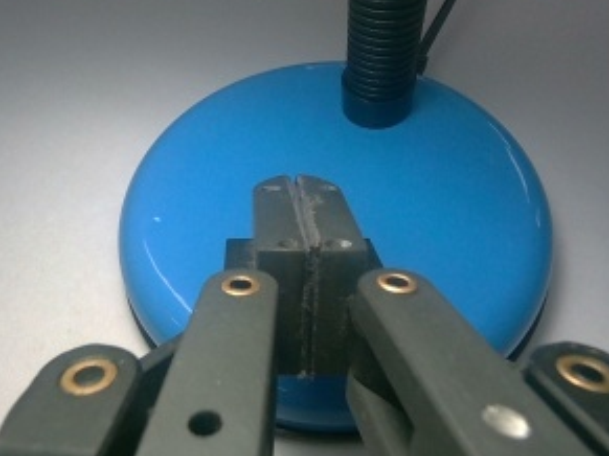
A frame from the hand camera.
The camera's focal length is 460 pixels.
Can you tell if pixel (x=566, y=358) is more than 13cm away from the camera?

no

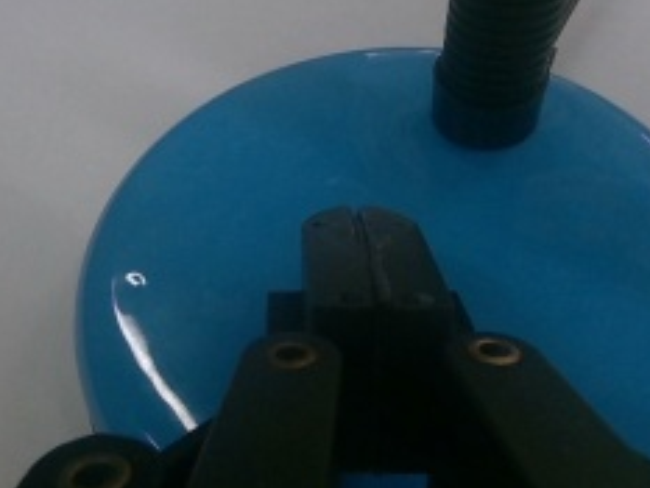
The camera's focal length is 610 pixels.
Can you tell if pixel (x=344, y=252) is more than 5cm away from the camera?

yes

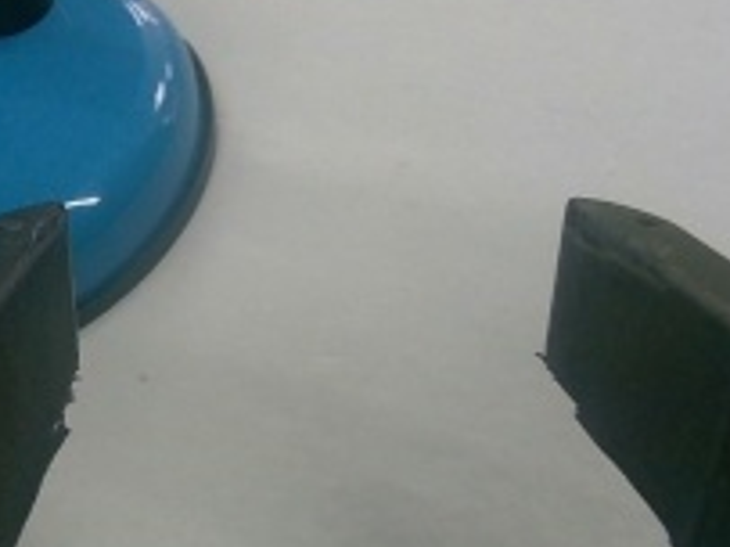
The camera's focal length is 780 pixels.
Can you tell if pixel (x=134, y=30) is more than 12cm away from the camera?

yes

